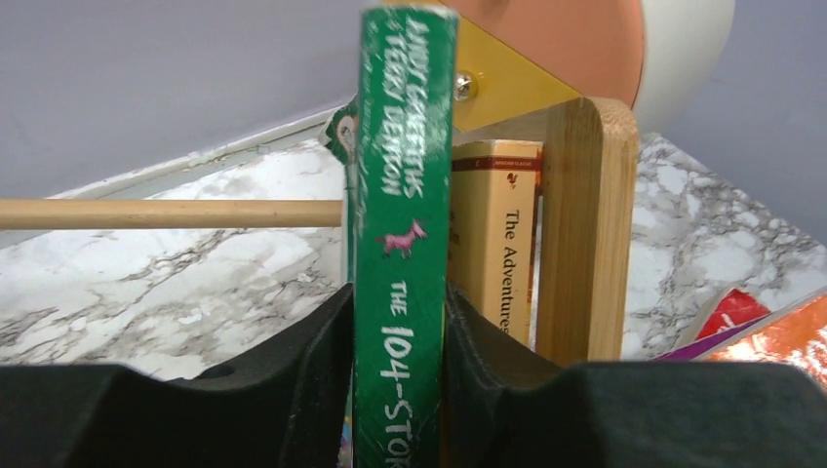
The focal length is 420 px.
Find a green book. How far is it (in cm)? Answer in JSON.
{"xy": [409, 31], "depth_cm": 9.7}
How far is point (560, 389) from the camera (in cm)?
3.8
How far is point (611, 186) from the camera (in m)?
0.114
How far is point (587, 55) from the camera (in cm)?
24.5
